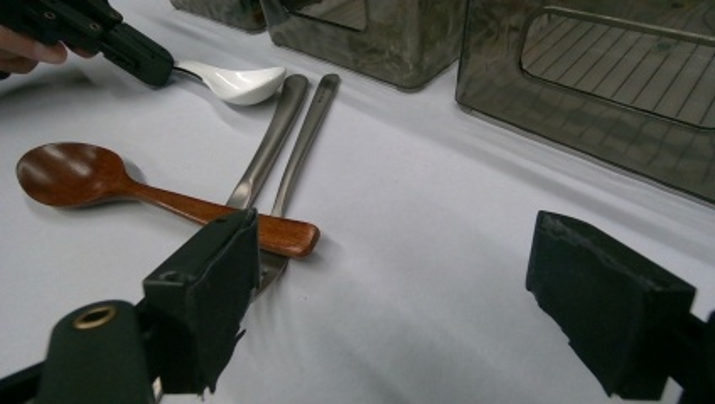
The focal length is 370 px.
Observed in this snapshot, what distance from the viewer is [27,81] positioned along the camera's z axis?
31.4 cm

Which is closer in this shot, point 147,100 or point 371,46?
point 371,46

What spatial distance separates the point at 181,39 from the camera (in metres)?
0.336

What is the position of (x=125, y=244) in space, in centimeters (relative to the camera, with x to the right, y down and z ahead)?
(-11.0, 2.0, 17.3)

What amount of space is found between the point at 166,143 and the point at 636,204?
250 mm

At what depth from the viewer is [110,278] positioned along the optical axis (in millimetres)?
160

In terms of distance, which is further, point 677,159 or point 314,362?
point 677,159

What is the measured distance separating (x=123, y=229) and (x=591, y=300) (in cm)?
19.4

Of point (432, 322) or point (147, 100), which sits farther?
point (147, 100)

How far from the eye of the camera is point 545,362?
117 mm

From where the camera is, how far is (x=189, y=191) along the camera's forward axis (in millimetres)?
193

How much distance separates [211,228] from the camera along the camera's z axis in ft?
0.267

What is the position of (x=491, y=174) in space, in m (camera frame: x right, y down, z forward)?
(0.064, -0.013, 0.176)

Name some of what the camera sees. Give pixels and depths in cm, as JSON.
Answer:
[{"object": "white ceramic spoon", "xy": [235, 81], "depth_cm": 24.3}, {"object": "wooden spoon", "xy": [76, 172], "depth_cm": 19.3}]

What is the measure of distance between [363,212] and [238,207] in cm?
6.1

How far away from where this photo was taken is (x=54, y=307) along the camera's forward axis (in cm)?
15.4

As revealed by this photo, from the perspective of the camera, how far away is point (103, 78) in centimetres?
30.1

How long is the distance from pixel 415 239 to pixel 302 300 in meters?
0.053
